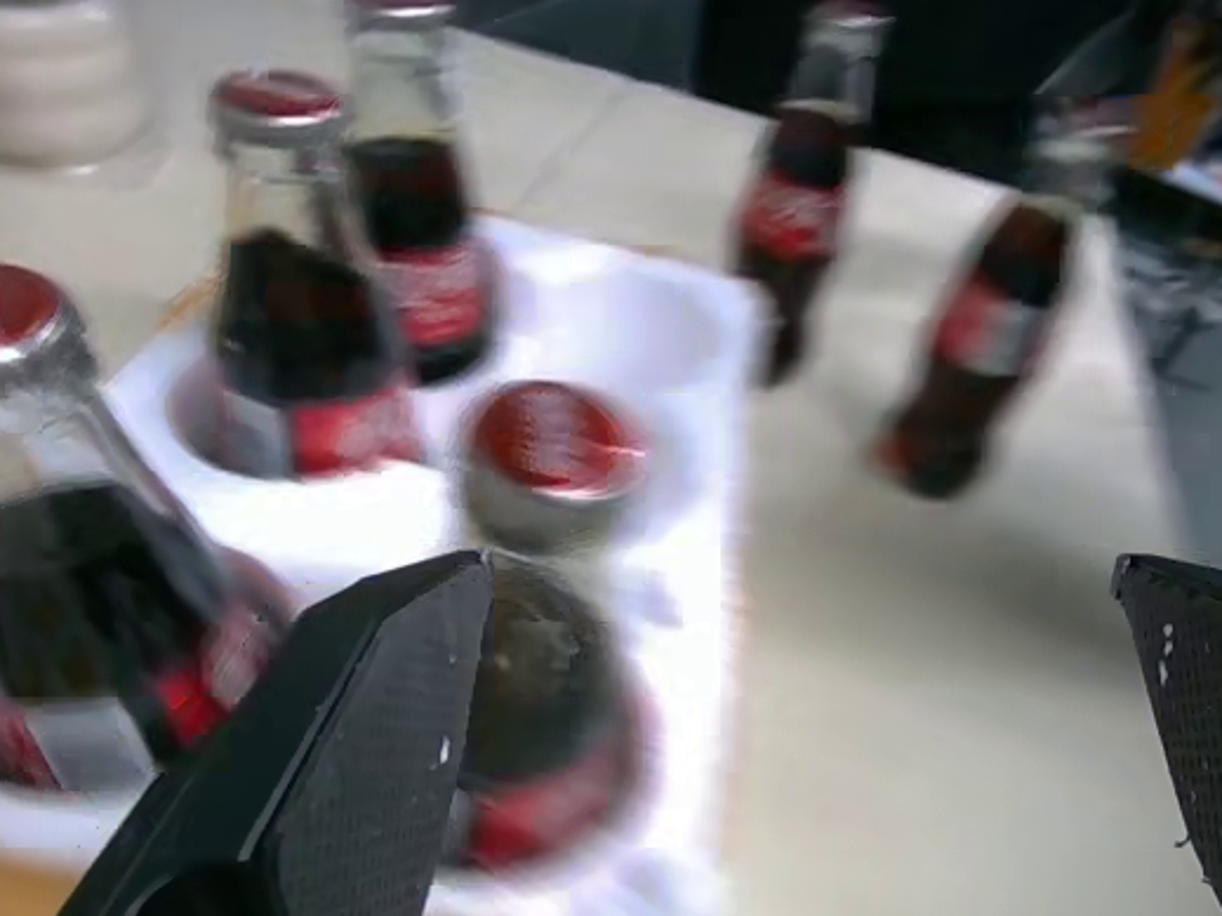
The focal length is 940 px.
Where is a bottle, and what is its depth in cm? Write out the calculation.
Pixel: (792, 213)
Edge pixels: (769, 305), (843, 1)
Apparent span = √((843 − 769)² + (305 − 1)²) = 313 px
Physical span ≈ 13.0 cm
Distance = focal length × physical span / apparent span = 940 × 13.0 / 313 = 39.0 cm
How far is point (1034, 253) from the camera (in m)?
0.356
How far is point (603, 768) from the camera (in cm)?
19.3
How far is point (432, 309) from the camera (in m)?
0.305
